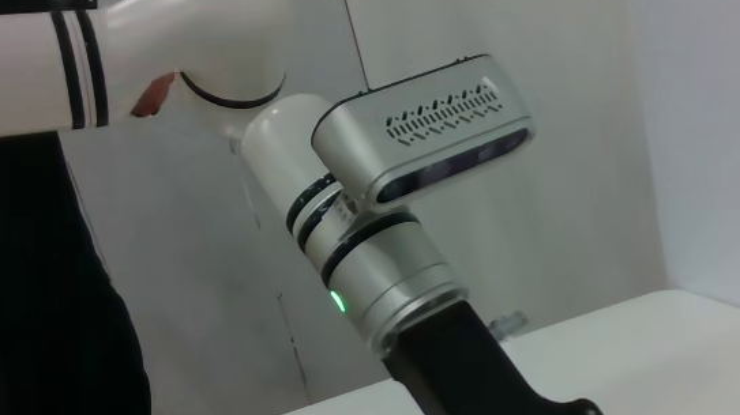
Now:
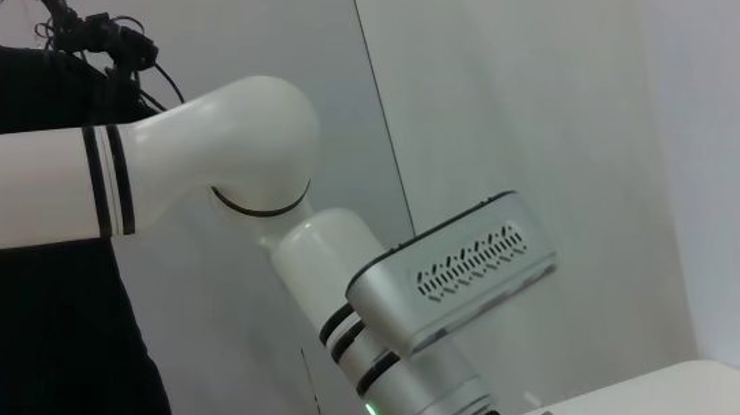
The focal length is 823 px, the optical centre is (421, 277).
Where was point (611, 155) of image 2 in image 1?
[587, 88]
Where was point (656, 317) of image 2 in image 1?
[629, 251]
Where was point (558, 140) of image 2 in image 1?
[534, 73]
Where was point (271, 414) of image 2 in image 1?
[246, 353]
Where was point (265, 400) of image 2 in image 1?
[239, 340]
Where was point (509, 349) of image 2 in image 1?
[483, 287]
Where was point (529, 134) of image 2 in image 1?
[505, 67]
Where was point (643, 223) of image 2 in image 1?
[619, 157]
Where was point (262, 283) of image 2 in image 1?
[234, 222]
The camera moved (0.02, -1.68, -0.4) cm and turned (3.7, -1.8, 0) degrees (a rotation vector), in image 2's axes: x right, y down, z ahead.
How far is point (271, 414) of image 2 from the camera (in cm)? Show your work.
Match in image 1: (246, 353)
Lens distortion: small
Without the rotation = (246, 353) rotated by (-3.7, 1.8, 0) degrees = (272, 406)
Parallax in y = 406 − 414 = -8 px, too small to triangulate
Estimated depth ≈ 207.4 cm
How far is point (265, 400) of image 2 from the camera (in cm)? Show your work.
Match in image 1: (239, 340)
Lens distortion: small
Without the rotation = (239, 340) rotated by (-3.7, 1.8, 0) degrees = (265, 393)
Parallax in y = 393 − 400 = -7 px, too small to triangulate
Estimated depth ≈ 206.4 cm
